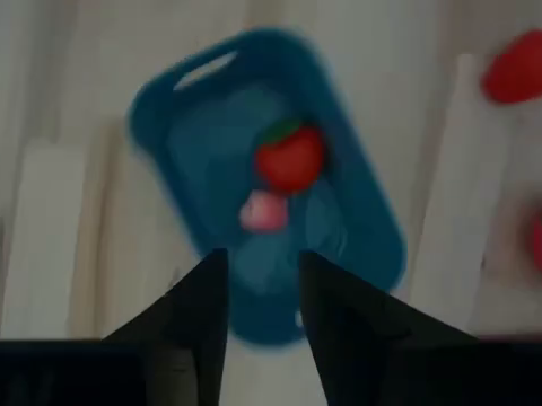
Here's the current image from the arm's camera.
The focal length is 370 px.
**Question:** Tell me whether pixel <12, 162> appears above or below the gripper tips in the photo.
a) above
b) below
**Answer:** a

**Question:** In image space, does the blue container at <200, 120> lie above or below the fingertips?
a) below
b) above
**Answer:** b

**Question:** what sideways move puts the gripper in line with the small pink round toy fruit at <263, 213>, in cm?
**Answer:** 1.0 cm right

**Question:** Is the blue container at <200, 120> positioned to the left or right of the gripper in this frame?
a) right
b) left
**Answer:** b

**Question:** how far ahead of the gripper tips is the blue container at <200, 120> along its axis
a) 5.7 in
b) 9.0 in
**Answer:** a

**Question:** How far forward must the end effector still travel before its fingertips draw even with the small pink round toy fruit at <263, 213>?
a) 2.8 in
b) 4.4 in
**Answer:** b

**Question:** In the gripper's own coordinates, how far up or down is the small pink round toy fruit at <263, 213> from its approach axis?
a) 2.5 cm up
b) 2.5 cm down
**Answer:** b

